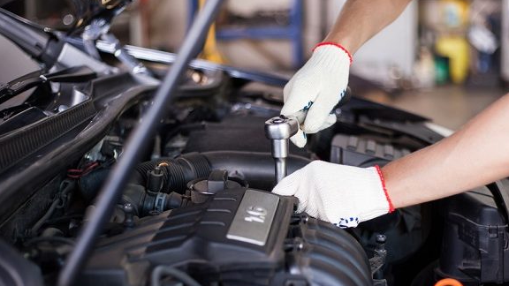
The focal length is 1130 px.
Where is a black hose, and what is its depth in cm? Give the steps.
Location: (217, 161)
Endpoints: (138, 171), (309, 161)
Apparent span = √((309 − 138)² + (171 − 161)²) = 171 px
Actual span ≈ 26.2 cm
Distance from the camera = focal length × actual span ÷ apparent span = 1130 × 26.2 ÷ 171 = 173.1 cm
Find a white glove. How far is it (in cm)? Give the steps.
Location: (338, 192)
Endpoints: (277, 184), (391, 200)
Apparent span = √((391 − 277)² + (200 − 184)²) = 115 px
Actual span ≈ 15.6 cm
Distance from the camera = focal length × actual span ÷ apparent span = 1130 × 15.6 ÷ 115 = 153.3 cm
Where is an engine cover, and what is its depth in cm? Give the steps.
Location: (237, 259)
Endpoints: (94, 252), (367, 265)
Apparent span = √((367 − 94)² + (265 − 252)²) = 273 px
Actual span ≈ 31.6 cm
Distance from the camera = focal length × actual span ÷ apparent span = 1130 × 31.6 ÷ 273 = 130.8 cm
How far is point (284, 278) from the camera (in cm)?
129.3
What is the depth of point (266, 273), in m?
1.283
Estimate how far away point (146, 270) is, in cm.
126.9
